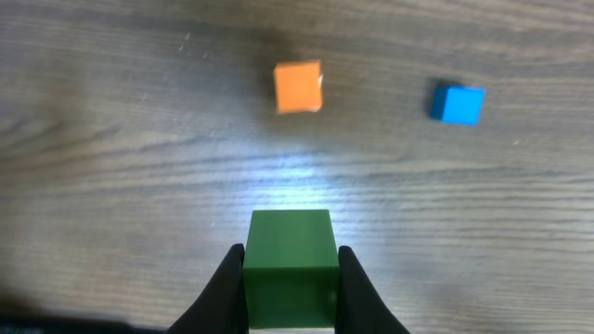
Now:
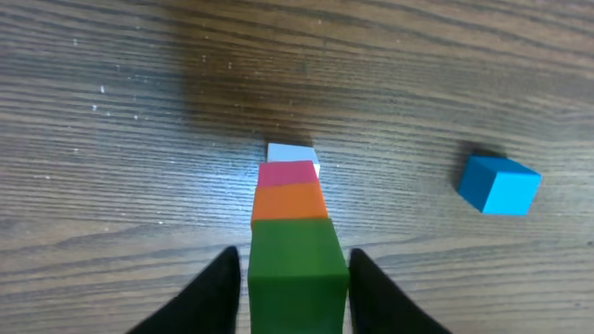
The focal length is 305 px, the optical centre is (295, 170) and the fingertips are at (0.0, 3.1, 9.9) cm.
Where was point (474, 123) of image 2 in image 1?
[434, 64]
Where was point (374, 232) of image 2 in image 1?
[366, 150]
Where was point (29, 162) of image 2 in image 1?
[135, 86]
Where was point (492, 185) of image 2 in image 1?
[446, 98]
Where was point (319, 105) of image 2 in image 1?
[323, 49]
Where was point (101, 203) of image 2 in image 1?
[174, 118]
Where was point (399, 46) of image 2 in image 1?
[375, 8]
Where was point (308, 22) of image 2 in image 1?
out of view
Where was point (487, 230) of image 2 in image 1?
[456, 152]
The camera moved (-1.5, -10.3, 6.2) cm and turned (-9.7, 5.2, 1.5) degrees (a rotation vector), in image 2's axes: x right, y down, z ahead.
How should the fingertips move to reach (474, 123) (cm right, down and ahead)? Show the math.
Match in image 1: (434, 64)
Lens distortion: small
Without the rotation = (434, 64) rotated by (9.7, -5.2, -1.5) degrees = (407, 4)
Shift in y = 4 - 123 = -119 px
Pixels from centre = 4 - 170 = -166 px
Depth = (focal length * move down - pixels from centre * move ahead) / shift = (305 * (-10.3) - (-166) * 6.2) / (-119) = (-3141.5 - (-1029.2)) / (-119) = -2112.3 / (-119) = 17.8 cm
Right of the camera = (x - centre x) * depth / focal length = (474 - 295) * 17.8 / 305 = 10.4 cm
Down from the camera = (y - centre y) * depth / focal length = (123 - 170) * 17.8 / 305 = -2.7 cm
From the fingertips = (right, down, depth) - fingertips = (10.4, -2.7, 17.8) - (0.0, 3.1, 9.9) = (10.4, -5.8, 7.9) cm
If I closed now, would that point be between the fingertips? no
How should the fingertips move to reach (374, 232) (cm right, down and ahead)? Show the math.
Match in image 1: (366, 150)
Lens distortion: small
Without the rotation = (366, 150) rotated by (9.7, -5.2, -1.5) degrees = (338, 96)
Shift in y = 96 - 232 = -136 px
Pixels from centre = 96 - 170 = -74 px
Depth = (focal length * move down - pixels from centre * move ahead) / shift = (305 * (-10.3) - (-74) * 6.2) / (-136) = (-3141.5 - (-458.8)) / (-136) = -2682.7 / (-136) = 19.7 cm
Right of the camera = (x - centre x) * depth / focal length = (374 - 295) * 19.7 / 305 = 5.1 cm
Down from the camera = (y - centre y) * depth / focal length = (232 - 170) * 19.7 / 305 = 4.0 cm
From the fingertips = (right, down, depth) - fingertips = (5.1, 4.0, 19.7) - (0.0, 3.1, 9.9) = (5.1, 0.9, 9.8) cm
If I closed now, would that point be between the fingertips? no
